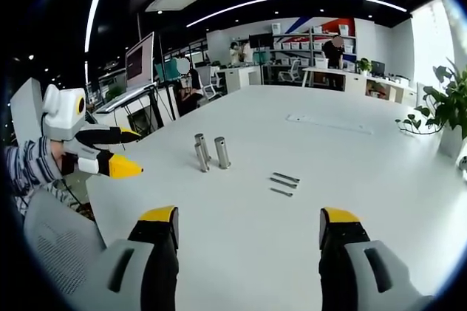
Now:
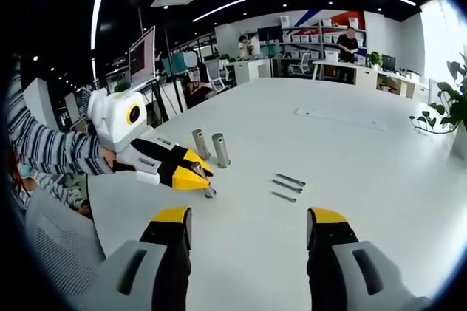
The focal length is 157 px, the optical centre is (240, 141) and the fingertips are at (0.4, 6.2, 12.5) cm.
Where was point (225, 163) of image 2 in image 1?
[225, 164]
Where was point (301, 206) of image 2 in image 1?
[297, 201]
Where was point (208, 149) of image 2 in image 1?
[209, 152]
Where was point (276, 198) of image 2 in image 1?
[274, 193]
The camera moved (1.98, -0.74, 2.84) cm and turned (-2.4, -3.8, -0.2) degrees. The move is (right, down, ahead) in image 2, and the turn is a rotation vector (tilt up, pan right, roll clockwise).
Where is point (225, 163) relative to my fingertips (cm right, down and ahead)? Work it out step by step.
Same point in image 1: (225, 164)
Lens distortion: too large to triangulate
Depth by eye ~ 28.7 cm
Right of the camera ~ -2.9 cm
Down from the camera ~ 4.1 cm
Offset = (right, down, depth) - fingertips = (-2.9, 4.1, 28.7) - (0.4, 6.2, 12.5) = (-3.3, -2.1, 16.2) cm
If I closed now, would that point be between the fingertips? no
